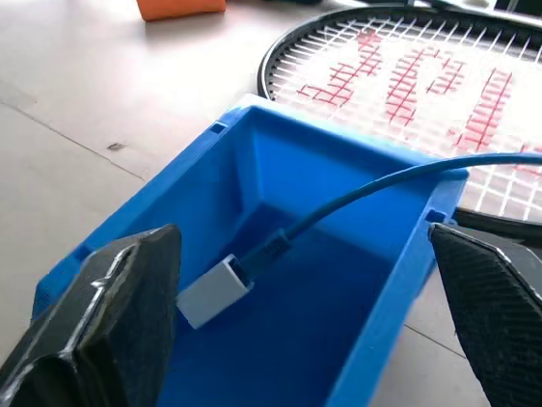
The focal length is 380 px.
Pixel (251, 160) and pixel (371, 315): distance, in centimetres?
12.0

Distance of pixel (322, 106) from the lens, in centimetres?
32.5

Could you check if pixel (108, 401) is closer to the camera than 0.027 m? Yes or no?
no

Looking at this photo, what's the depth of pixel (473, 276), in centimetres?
8.1

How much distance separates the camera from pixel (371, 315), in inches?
5.1

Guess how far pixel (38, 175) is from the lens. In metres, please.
0.292

